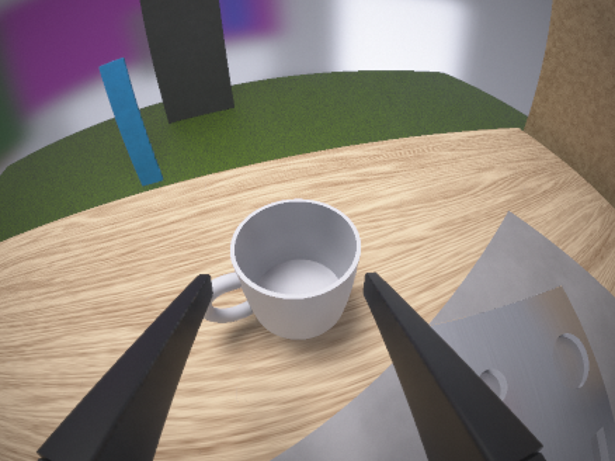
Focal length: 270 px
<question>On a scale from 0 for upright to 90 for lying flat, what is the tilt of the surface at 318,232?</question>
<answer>2 degrees</answer>
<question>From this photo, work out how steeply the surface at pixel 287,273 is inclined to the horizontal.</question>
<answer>0 degrees</answer>
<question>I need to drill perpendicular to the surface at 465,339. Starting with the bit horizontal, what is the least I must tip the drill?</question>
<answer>90 degrees</answer>
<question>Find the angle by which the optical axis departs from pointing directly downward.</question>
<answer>44 degrees</answer>
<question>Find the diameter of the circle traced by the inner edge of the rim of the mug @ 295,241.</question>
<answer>2.8 inches</answer>
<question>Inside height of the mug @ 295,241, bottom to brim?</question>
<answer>2.3 inches</answer>
